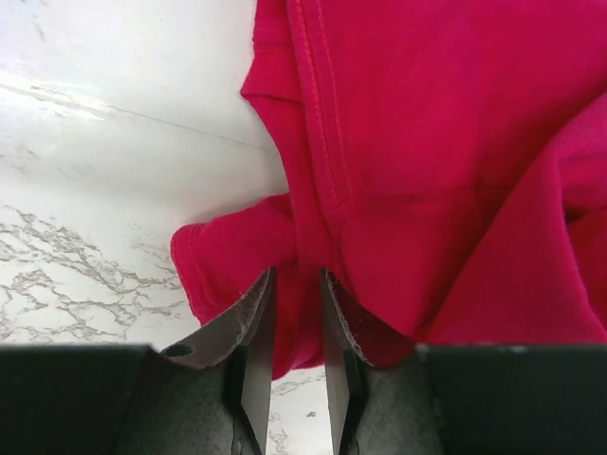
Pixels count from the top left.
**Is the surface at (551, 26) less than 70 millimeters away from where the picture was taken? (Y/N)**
N

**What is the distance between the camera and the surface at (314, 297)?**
Around 150 millimeters

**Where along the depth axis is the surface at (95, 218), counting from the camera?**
Around 151 millimeters

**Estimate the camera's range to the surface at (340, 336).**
Around 89 millimeters

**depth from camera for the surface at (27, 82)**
Around 124 millimeters

